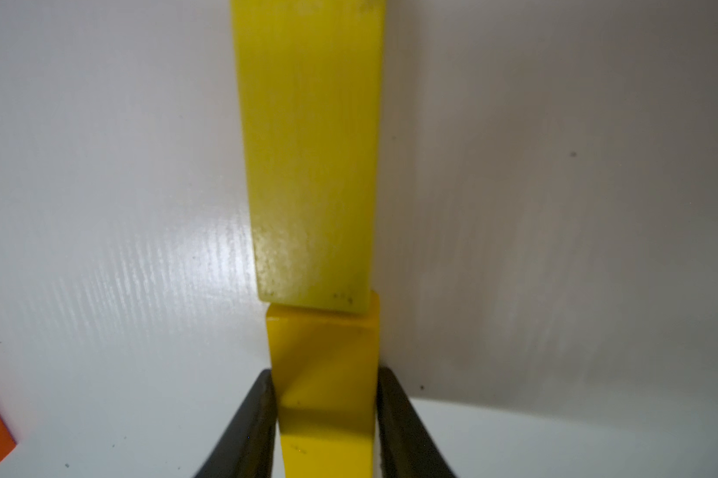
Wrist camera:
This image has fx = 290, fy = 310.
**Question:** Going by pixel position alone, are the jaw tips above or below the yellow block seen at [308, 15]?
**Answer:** Below

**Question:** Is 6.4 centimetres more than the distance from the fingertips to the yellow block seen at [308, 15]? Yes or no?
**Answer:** No

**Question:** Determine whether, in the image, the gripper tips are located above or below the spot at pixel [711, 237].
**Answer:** Below

